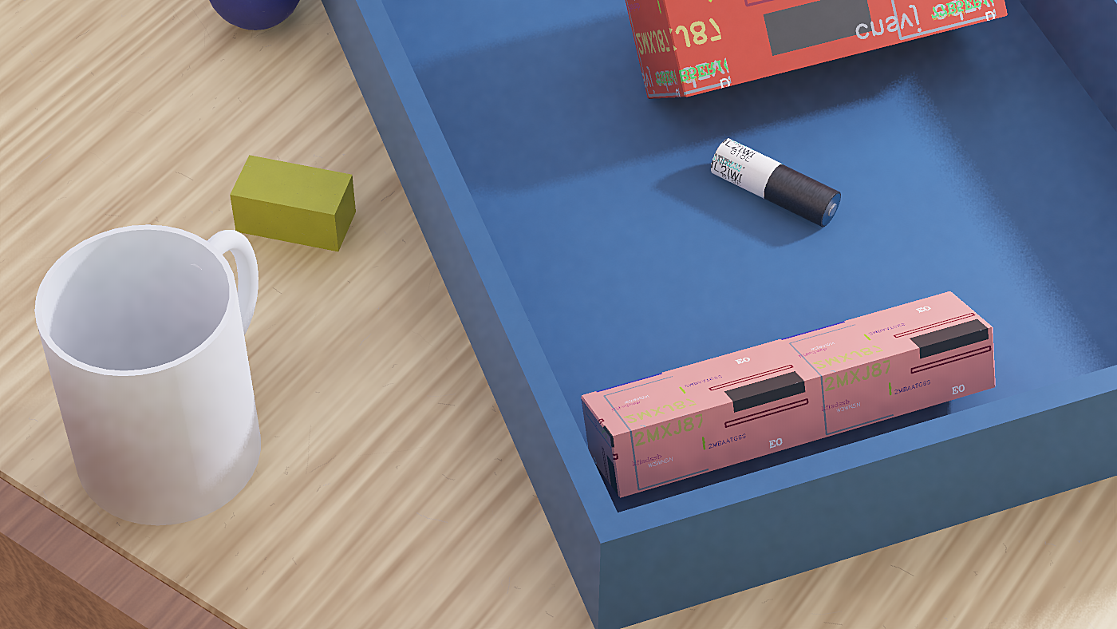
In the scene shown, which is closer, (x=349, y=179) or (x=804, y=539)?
(x=804, y=539)

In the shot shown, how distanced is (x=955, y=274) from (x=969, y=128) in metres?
0.112

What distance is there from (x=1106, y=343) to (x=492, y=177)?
33.9cm

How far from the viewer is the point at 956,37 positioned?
1292mm

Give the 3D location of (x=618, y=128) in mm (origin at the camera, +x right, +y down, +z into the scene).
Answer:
(34, -104, 1243)

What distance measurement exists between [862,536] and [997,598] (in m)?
0.070

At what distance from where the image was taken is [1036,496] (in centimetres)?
107.9

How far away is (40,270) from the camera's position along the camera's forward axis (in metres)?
1.177

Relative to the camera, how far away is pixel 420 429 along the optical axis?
1109 millimetres

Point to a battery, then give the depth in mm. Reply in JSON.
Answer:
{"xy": [775, 182], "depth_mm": 1191}

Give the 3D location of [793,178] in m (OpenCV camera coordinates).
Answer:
(0.126, -0.073, 1.189)

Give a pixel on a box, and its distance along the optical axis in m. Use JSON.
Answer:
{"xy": [787, 393], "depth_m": 1.064}

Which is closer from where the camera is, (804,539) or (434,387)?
(804,539)

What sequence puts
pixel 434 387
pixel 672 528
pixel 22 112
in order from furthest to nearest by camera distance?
pixel 22 112 → pixel 434 387 → pixel 672 528

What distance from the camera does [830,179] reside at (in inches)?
47.95

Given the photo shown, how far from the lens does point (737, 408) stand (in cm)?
105.8

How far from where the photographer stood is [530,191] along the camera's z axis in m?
1.212

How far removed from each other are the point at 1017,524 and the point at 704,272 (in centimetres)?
21.5

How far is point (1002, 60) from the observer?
1.280m
